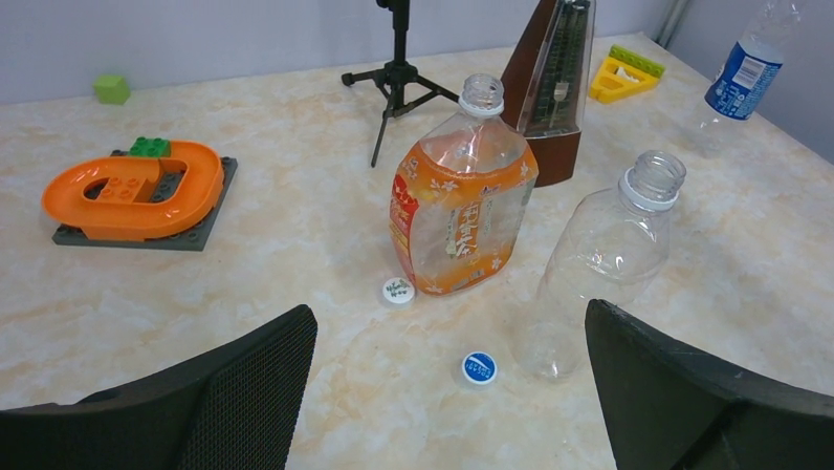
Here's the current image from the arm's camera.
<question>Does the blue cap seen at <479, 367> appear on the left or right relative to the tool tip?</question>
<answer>Easy: right.</answer>
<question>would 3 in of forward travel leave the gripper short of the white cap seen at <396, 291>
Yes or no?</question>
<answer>yes</answer>
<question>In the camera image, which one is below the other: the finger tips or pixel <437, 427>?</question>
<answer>In the camera image, pixel <437, 427> is below the finger tips.</answer>
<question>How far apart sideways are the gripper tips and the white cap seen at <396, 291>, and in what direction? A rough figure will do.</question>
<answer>Best guess: 5 cm to the left.</answer>
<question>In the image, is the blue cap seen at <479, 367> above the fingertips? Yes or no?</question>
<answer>No.</answer>
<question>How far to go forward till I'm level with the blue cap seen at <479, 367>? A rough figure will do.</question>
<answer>About 8 cm along the axis.</answer>
